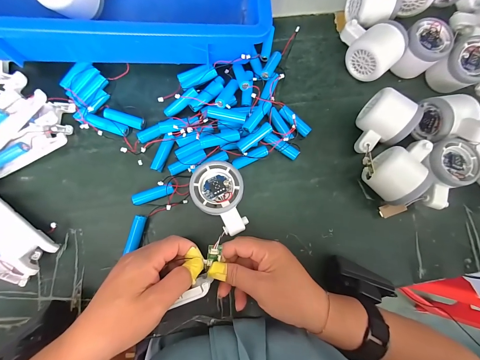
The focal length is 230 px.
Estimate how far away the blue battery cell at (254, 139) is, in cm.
30.1
